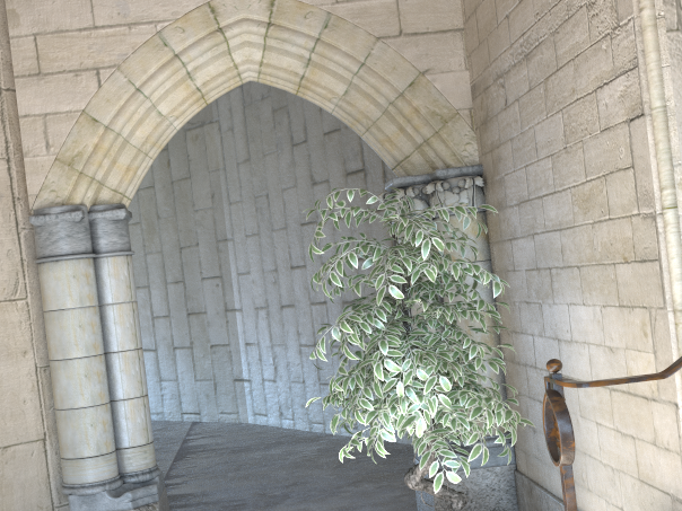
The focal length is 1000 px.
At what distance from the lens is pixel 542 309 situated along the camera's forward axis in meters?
4.03

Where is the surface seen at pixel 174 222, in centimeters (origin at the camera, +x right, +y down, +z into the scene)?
(-170, -33, 1012)

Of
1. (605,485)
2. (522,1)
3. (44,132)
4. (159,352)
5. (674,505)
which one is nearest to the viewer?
(674,505)

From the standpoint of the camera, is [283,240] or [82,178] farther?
[283,240]

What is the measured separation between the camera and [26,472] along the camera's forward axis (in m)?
4.59

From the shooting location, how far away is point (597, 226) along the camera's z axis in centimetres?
331

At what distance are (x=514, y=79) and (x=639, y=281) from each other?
1326 millimetres

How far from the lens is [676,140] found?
110 inches

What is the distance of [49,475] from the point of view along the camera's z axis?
184 inches

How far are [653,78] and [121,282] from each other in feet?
9.12

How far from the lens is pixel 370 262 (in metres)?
3.67

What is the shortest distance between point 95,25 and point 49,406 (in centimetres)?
183

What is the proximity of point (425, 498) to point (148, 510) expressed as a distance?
1.35m

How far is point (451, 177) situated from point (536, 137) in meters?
0.91

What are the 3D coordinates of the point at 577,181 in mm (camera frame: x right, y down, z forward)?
(794, -249, 3458)

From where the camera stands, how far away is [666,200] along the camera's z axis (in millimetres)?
2802

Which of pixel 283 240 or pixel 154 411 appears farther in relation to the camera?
pixel 154 411

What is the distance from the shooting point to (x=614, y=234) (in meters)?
3.17

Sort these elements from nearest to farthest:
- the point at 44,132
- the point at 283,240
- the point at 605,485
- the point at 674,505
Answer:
the point at 674,505 < the point at 605,485 < the point at 44,132 < the point at 283,240

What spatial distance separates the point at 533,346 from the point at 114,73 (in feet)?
7.46

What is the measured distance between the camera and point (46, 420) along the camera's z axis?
4.70 meters

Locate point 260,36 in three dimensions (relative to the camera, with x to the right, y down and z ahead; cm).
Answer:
(-39, -104, 479)

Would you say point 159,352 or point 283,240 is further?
point 159,352
